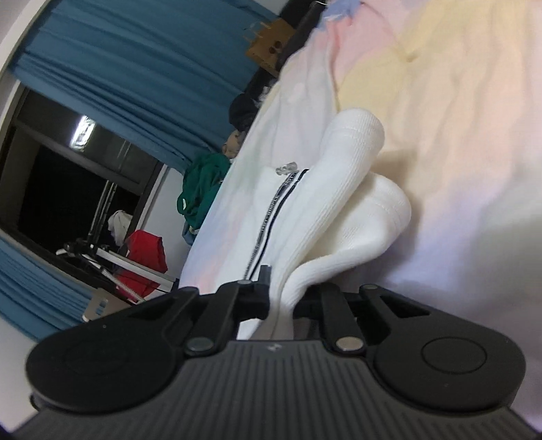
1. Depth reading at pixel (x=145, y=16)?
123 centimeters
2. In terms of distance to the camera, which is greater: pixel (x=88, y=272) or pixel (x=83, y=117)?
pixel (x=88, y=272)
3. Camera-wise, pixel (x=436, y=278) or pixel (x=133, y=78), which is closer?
pixel (x=436, y=278)
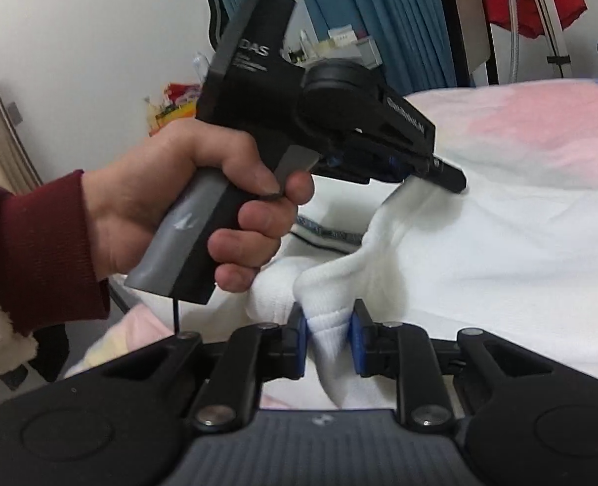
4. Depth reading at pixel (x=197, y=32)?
158 centimeters
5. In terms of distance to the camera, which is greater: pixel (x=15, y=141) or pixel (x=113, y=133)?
pixel (x=113, y=133)
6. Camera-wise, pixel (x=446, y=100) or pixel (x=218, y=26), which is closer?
pixel (x=446, y=100)
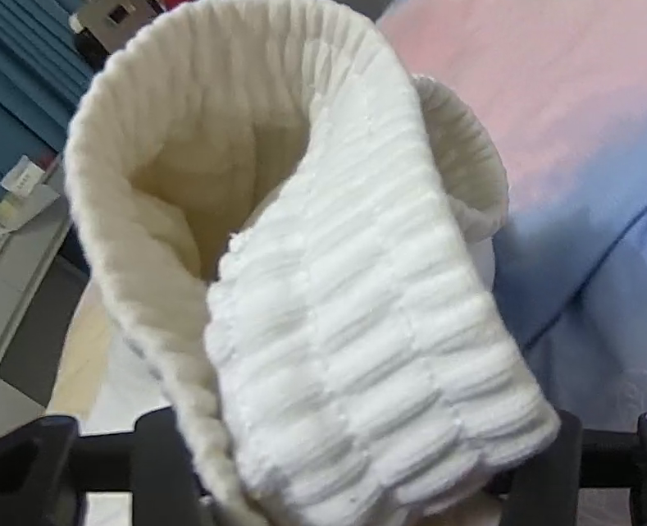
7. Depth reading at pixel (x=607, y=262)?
24 centimeters
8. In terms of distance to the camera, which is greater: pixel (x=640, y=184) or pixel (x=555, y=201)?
pixel (x=555, y=201)
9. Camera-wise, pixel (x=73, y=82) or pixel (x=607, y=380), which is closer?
pixel (x=607, y=380)
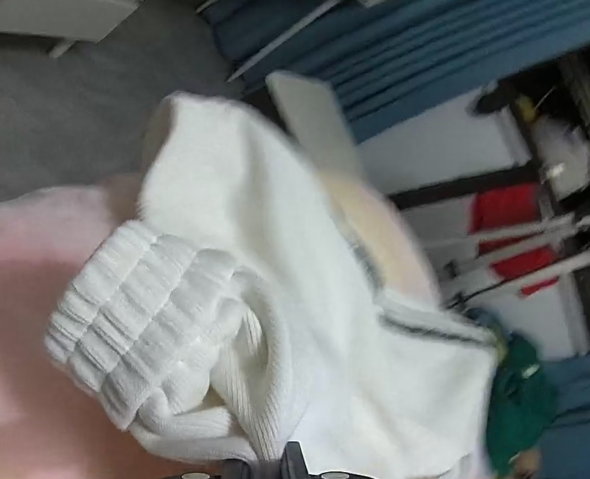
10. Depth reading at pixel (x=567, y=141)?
227 centimeters
